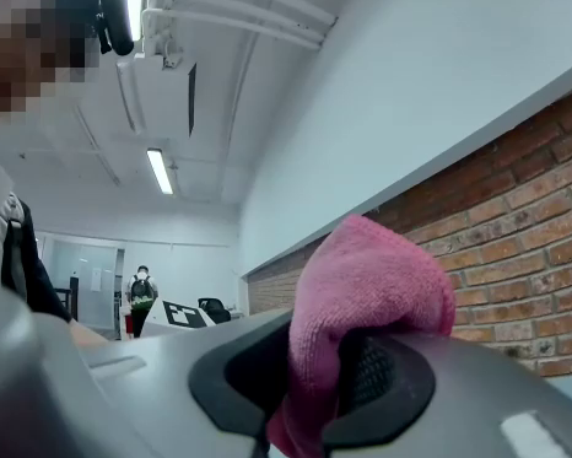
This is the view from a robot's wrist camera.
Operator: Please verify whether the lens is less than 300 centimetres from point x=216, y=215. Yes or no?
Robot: No
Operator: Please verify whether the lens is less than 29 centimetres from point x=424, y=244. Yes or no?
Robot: No
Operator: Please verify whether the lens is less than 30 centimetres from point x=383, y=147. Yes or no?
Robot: No
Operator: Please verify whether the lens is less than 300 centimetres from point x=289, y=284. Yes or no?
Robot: Yes
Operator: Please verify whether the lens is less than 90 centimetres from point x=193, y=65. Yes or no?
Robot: No
